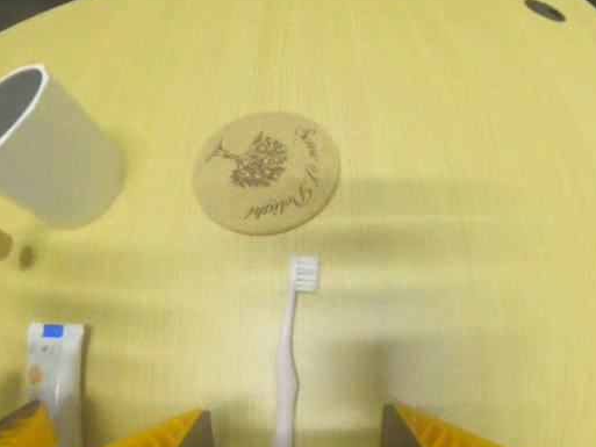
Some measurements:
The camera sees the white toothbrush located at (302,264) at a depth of 7.9 inches.
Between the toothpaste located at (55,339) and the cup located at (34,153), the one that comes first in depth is the cup.
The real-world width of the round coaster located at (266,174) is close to 3.5 inches.
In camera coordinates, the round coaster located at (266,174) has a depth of 8.5 inches.
